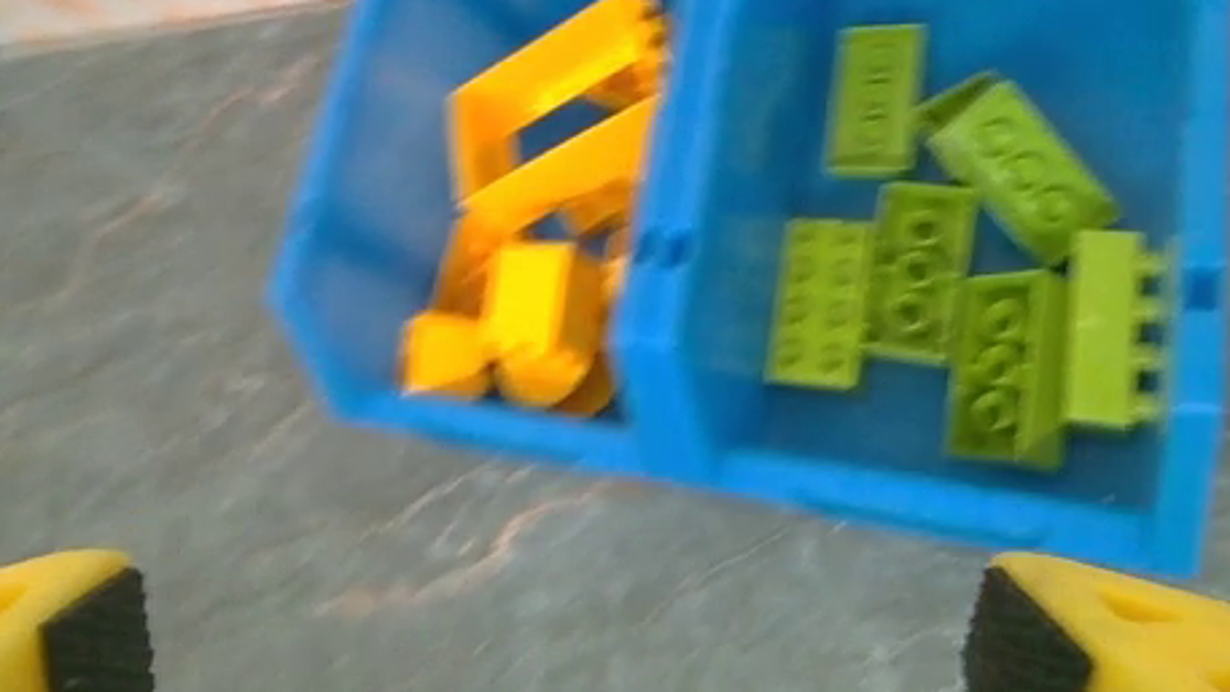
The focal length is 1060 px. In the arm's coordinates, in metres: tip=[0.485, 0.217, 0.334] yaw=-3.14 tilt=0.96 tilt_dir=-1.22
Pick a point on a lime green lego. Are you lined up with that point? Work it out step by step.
Lime green lego: pixel (827, 254)
Going straight down, the gripper lands at: (966, 653)
Offset right in the image ≈ -0.026 m
Offset up in the image ≈ 0.139 m
Image right, in the arm's axes = (cos(yaw), sin(yaw)) = (cos(-3.14), sin(-3.14)) = (-1.000, -0.002)
Image up, in the arm's axes = (-sin(yaw), cos(yaw)) = (0.002, -1.000)
Move = offset right * image right + offset up * image up = -0.026 * (-1.000, -0.002) + 0.139 * (0.002, -1.000) = (0.026, -0.139) m
Goal = tip + move = (0.485, 0.217) + (0.026, -0.139) = (0.511, 0.078) m
Length of the move = sqrt(0.026^2 + (-0.139)^2) = 0.141 m
Lined up (within 0.02 m)? 0.141 >= 0.02, so no
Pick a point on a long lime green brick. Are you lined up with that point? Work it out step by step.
Long lime green brick: pixel (924, 240)
Going straight down, the gripper lands at: (966, 653)
Offset right in the image ≈ 0.009 m, after correcting for the viewing angle (in raw pixels, the point is left of the landing spot)
Offset up in the image ≈ 0.140 m
Image right, in the arm's axes = (cos(yaw), sin(yaw)) = (cos(-3.14), sin(-3.14)) = (-1.000, -0.002)
Image up, in the arm's axes = (-sin(yaw), cos(yaw)) = (0.002, -1.000)
Move = offset right * image right + offset up * image up = 0.009 * (-1.000, -0.002) + 0.140 * (0.002, -1.000) = (-0.009, -0.140) m
Goal = tip + move = (0.485, 0.217) + (-0.009, -0.140) = (0.476, 0.077) m
Length of the move = sqrt((-0.009)^2 + (-0.140)^2) = 0.140 m
Lined up (within 0.02 m)? 0.140 >= 0.02, so no
